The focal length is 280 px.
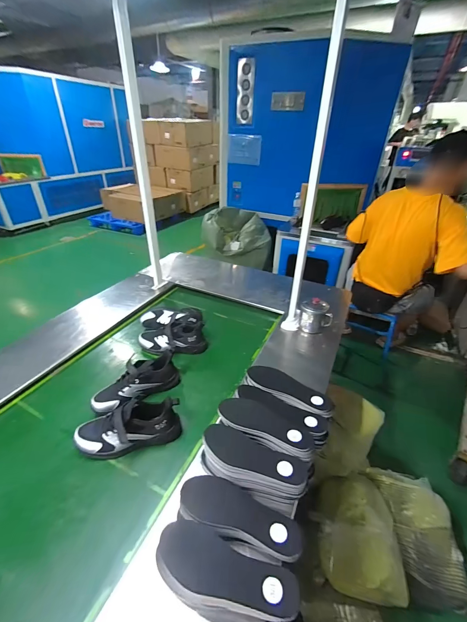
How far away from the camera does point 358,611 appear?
0.823m

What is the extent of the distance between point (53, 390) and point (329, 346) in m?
0.882

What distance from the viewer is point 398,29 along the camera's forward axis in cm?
173.3

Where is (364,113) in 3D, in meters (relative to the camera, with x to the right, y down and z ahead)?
(0.904, -1.358, 1.907)

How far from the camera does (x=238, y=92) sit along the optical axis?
211.3 cm

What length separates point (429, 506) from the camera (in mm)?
1021

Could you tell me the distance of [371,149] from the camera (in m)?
2.007

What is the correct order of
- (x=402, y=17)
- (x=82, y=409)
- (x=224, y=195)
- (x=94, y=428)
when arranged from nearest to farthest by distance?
(x=94, y=428)
(x=82, y=409)
(x=402, y=17)
(x=224, y=195)

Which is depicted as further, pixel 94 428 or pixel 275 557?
pixel 94 428

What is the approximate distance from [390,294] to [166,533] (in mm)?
1414

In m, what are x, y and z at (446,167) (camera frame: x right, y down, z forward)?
(0.937, -0.631, 1.219)

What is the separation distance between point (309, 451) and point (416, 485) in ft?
2.712

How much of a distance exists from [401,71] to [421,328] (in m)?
1.729

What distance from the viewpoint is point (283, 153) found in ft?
7.124

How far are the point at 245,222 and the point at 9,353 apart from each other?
1.965m

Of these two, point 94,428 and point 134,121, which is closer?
point 94,428

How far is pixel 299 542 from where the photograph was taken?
0.469 m

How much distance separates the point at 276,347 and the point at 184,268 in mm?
672

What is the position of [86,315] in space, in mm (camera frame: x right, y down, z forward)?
(-582, 16, 1101)

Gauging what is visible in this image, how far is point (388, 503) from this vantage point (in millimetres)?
1016

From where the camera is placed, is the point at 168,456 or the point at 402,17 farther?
the point at 402,17

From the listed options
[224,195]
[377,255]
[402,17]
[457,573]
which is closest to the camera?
[457,573]

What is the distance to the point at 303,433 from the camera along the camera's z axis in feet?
1.930
